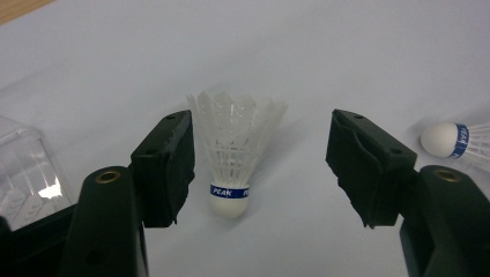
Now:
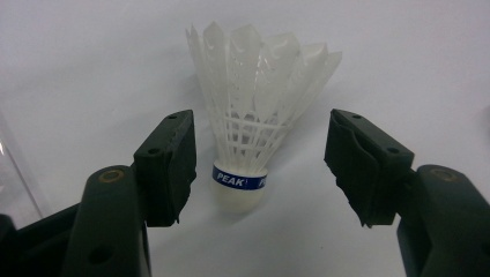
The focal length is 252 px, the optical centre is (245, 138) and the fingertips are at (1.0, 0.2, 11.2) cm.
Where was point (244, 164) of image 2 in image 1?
[232, 180]
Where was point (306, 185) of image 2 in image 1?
[283, 197]
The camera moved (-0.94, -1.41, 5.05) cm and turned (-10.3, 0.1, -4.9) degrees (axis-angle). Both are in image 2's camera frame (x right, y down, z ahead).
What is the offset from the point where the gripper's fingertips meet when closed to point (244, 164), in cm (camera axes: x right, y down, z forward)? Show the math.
In image 1: (232, 180)
Lens distortion: small
Corrected for the turn = (232, 180) rotated by (10.3, -0.1, 4.9) degrees = (230, 133)
Shift in y = 133 − 164 = -31 px
Pixels from centre = 133 − 138 = -5 px
Depth = (focal length × move down − pixels from centre × move ahead) ÷ shift = (252 × (-1.41) − (-5) × 5.05) ÷ (-31) = (-355.32 − (-25.25)) ÷ (-31) = -330.07 ÷ (-31) = 10.6 cm
Right of the camera = (x − centre x) × depth ÷ focal length = (244 − 245) × 10.6 ÷ 252 = 0.0 cm
Down from the camera = (y − centre y) × depth ÷ focal length = (164 − 138) × 10.6 ÷ 252 = 1.1 cm
From the fingertips = (right, down, depth) − fingertips = (0.0, 1.1, 10.6) − (1.0, 0.2, 11.2) = (-1.0, 0.9, -0.6) cm
Between the fingers? yes
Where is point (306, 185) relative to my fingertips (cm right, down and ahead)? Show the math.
In image 1: (283, 197)
Lens distortion: small
Corrected for the turn = (283, 197) rotated by (10.3, -0.1, 4.9) degrees = (278, 154)
Shift in y = 154 − 185 = -31 px
Pixels from centre = 154 − 138 = 16 px
Depth = (focal length × move down − pixels from centre × move ahead) ÷ shift = (252 × (-1.41) − 16 × 5.05) ÷ (-31) = (-355.32 − 80.8) ÷ (-31) = -436.12 ÷ (-31) = 14.1 cm
Right of the camera = (x − centre x) × depth ÷ focal length = (306 − 245) × 14.1 ÷ 252 = 3.4 cm
Down from the camera = (y − centre y) × depth ÷ focal length = (185 − 138) × 14.1 ÷ 252 = 2.6 cm
From the fingertips = (right, down, depth) − fingertips = (3.4, 2.6, 14.1) − (1.0, 0.2, 11.2) = (2.4, 2.4, 2.9) cm
Between the fingers? no
